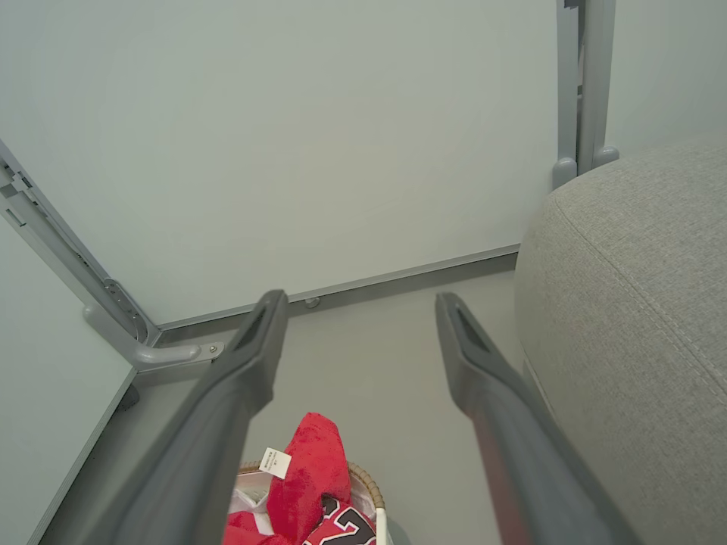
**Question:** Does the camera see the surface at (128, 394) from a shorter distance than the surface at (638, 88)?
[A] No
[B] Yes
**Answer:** A

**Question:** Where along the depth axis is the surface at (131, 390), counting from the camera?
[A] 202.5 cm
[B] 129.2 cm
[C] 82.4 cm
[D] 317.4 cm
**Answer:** C

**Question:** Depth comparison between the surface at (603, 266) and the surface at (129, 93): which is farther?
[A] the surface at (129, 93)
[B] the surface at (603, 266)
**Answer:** A

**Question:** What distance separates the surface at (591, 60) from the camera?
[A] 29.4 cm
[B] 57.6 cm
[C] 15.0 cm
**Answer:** B

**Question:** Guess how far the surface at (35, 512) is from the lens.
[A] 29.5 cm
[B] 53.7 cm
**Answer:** B

